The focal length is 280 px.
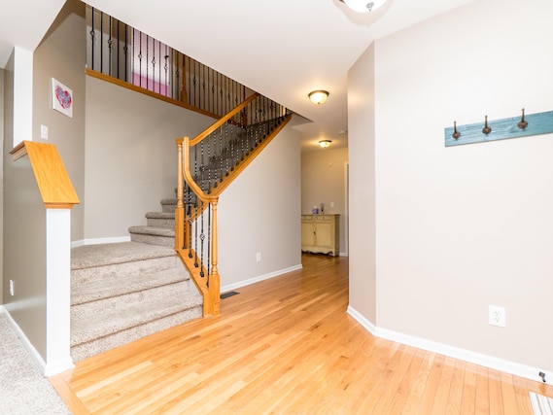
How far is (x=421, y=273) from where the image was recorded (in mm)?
2174

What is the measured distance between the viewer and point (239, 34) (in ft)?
7.67

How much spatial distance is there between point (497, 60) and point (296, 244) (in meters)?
3.59

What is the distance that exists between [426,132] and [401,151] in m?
0.21

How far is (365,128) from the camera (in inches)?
100

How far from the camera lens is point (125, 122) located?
3.76 m

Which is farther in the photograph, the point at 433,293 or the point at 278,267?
the point at 278,267

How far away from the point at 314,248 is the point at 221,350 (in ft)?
15.8

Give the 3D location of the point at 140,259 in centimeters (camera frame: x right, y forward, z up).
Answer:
(-133, 266, -51)

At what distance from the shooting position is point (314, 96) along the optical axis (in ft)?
11.3

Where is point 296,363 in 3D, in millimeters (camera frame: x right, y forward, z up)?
(131, 1865, -1042)

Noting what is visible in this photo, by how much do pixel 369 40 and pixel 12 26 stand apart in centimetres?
280

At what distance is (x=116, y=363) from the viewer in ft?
5.88

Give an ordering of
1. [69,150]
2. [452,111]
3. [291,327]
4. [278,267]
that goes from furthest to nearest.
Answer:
1. [278,267]
2. [69,150]
3. [291,327]
4. [452,111]

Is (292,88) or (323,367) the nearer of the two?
(323,367)

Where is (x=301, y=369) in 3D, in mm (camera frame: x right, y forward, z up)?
(157, 1797, -1040)

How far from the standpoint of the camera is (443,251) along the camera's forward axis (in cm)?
209

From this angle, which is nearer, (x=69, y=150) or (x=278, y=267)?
(x=69, y=150)

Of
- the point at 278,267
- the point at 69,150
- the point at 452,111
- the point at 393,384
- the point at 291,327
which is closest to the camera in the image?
the point at 393,384

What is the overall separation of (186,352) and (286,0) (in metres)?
2.59

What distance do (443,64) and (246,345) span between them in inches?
100

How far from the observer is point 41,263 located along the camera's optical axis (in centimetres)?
167

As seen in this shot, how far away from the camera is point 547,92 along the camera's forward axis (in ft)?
5.84
